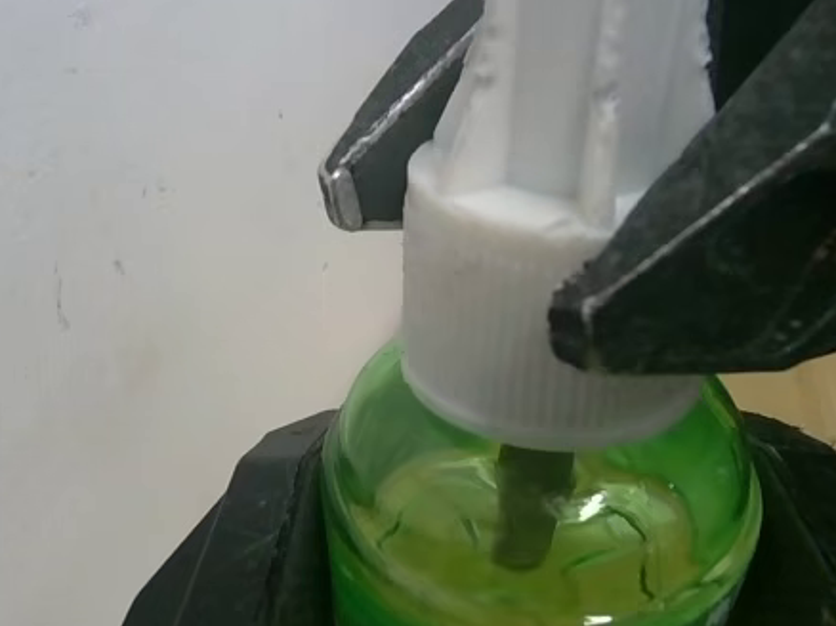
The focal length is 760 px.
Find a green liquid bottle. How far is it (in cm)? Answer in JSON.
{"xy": [592, 613], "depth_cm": 6.4}
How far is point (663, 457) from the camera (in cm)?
6.6
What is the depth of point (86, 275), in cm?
24.7
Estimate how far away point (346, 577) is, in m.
0.072
